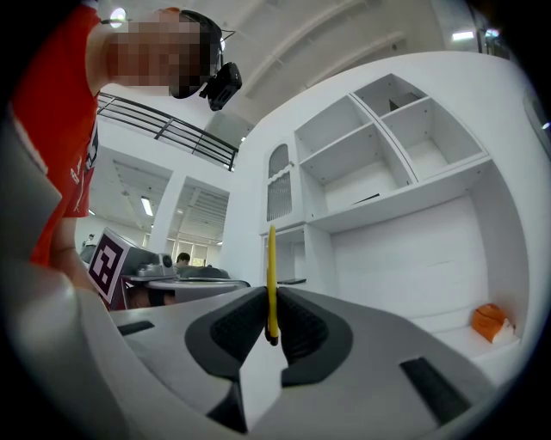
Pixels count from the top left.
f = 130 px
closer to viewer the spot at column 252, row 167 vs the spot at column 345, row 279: the spot at column 345, row 279
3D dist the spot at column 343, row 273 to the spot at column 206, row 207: 297.6 cm
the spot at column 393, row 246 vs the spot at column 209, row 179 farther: the spot at column 209, row 179
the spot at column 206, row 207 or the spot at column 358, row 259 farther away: the spot at column 206, row 207
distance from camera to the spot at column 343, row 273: 54.0 cm
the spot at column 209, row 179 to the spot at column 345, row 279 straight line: 211.5 cm
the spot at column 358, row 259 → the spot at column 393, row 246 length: 16.0 cm
